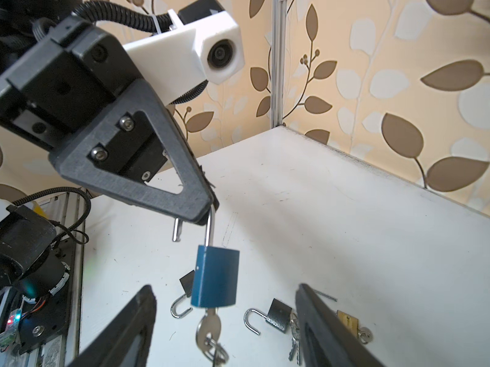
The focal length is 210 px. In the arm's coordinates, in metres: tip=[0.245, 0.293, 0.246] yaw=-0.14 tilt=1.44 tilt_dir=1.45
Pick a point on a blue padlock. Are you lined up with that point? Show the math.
Blue padlock: pixel (215, 279)
Spot straight below the gripper: (223, 295)
Error right in the picture ≈ -0.003 m
Error up in the picture ≈ 0.003 m
Picture right, in the arm's axes = (cos(yaw), sin(yaw)) = (cos(-0.14), sin(-0.14)) = (0.990, -0.140)
Picture up, in the arm's axes = (-sin(yaw), cos(yaw)) = (0.140, 0.990)
Move = error right × picture right + error up × picture up = -0.003 × (0.990, -0.140) + 0.003 × (0.140, 0.990) = (-0.003, 0.003) m
Goal = tip + move = (0.245, 0.293) + (-0.003, 0.003) = (0.242, 0.296) m
Distance to move = √((-0.003)² + 0.003²) = 0.004 m
Lined up (within 0.02 m)? 0.004 < 0.02, so yes
